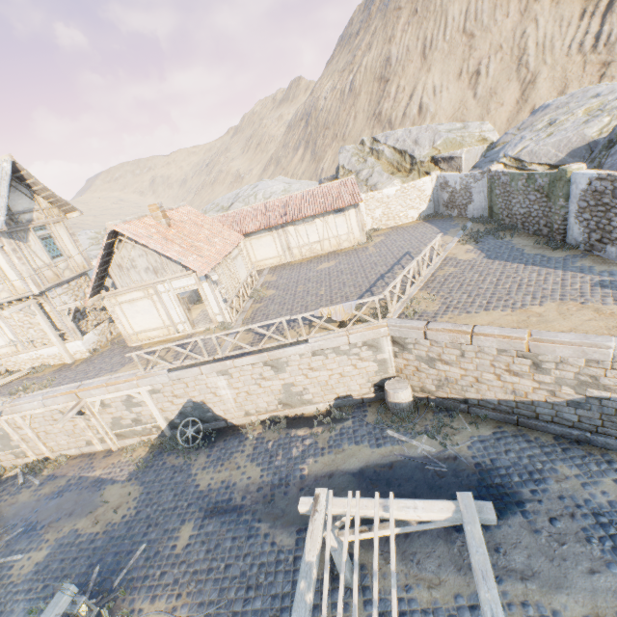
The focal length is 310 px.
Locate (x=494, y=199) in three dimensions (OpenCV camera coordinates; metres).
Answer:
(11.16, -6.58, 18.55)

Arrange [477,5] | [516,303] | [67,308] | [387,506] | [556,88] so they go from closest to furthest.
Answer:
[387,506] → [516,303] → [67,308] → [556,88] → [477,5]

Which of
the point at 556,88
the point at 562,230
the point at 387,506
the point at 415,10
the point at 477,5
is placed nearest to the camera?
the point at 387,506

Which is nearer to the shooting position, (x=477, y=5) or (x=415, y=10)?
(x=477, y=5)

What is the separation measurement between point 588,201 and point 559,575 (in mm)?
12382

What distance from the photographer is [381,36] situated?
57688 mm

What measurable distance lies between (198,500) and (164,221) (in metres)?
12.5

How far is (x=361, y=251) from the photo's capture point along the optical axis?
2122cm

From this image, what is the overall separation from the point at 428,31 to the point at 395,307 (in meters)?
59.6

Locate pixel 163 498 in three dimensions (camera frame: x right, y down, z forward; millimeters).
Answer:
(-5251, 6890, 11164)

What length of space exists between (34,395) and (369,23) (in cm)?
8838

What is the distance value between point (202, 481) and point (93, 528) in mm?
3892

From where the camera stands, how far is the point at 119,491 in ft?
39.5

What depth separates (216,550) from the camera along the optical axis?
9031mm

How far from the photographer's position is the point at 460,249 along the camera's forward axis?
54.2ft

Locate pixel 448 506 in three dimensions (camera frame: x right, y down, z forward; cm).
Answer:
(258, 364, 567)

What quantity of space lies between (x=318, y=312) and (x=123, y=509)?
10.1 meters

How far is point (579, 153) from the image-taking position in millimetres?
15945

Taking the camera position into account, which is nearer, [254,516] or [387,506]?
[387,506]

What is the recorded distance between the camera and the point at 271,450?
11852 millimetres

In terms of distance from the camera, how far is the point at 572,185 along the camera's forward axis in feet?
40.9

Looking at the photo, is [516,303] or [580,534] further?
[516,303]

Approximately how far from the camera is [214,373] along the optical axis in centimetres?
1261
